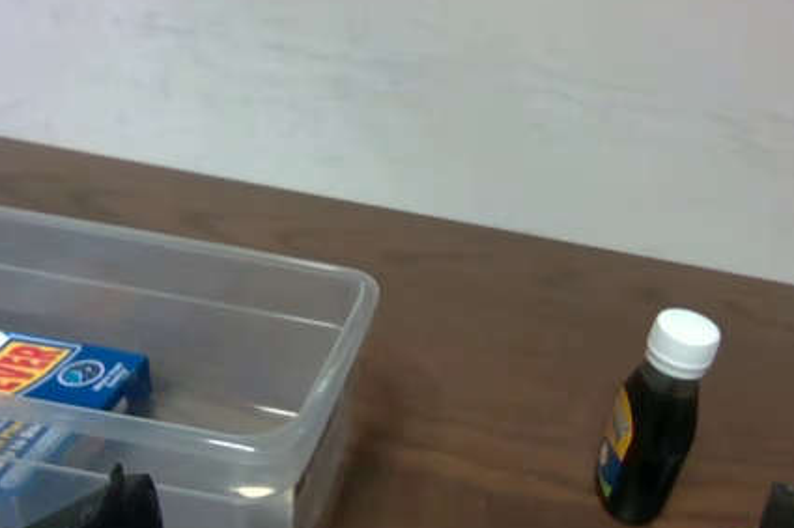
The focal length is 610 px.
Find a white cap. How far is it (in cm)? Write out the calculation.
Pixel: (684, 336)
Opposite edges: (650, 333), (714, 354)
Span in pixels = sqrt((714 - 650)**2 + (354 - 333)**2) = 67 px
True span ~ 2.9 cm
Distance = focal length * true span / span in pixels = 610 * 2.9 / 67 = 26.4 cm
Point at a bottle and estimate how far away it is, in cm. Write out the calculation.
Pixel: (652, 422)
Opposite edges: (615, 401), (694, 429)
Span in pixels = sqrt((694 - 615)**2 + (429 - 401)**2) = 84 px
True span ~ 4.0 cm
Distance = focal length * true span / span in pixels = 610 * 4.0 / 84 = 29.0 cm
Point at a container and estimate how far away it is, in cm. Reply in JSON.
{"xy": [245, 319], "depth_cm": 32.2}
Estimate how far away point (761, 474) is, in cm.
36.4
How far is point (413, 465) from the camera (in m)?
0.337
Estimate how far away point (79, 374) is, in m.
0.307
